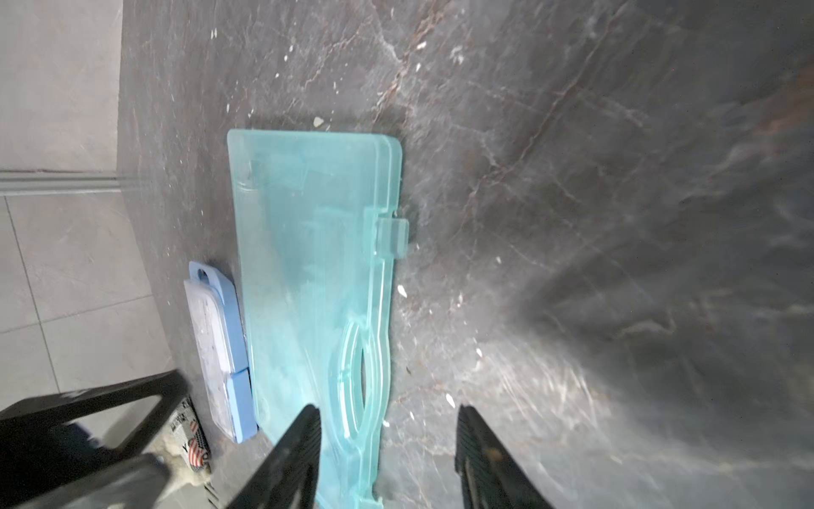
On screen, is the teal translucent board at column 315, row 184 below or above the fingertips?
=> above
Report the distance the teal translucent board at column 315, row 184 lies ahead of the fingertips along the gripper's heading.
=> 11.3 centimeters
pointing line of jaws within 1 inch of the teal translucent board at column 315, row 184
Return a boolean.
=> false
